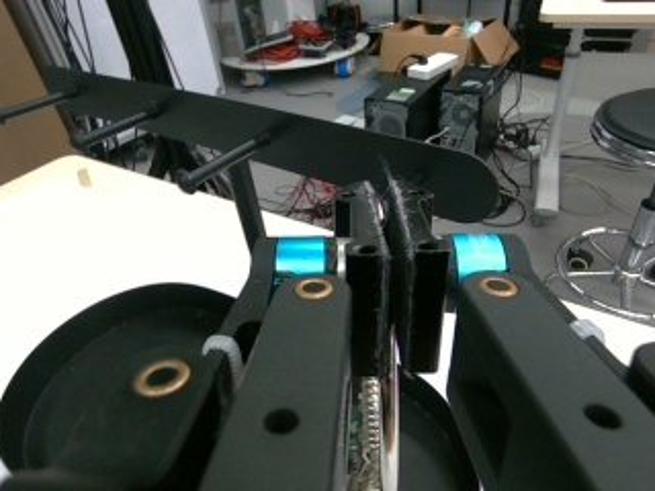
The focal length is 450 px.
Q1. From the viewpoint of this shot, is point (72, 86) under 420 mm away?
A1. Yes

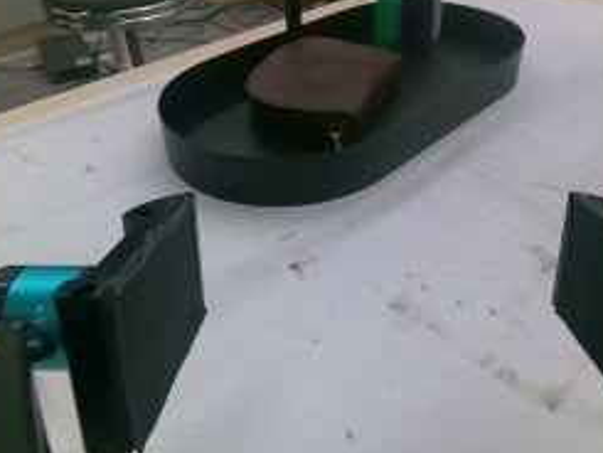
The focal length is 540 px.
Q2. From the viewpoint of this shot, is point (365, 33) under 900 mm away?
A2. Yes

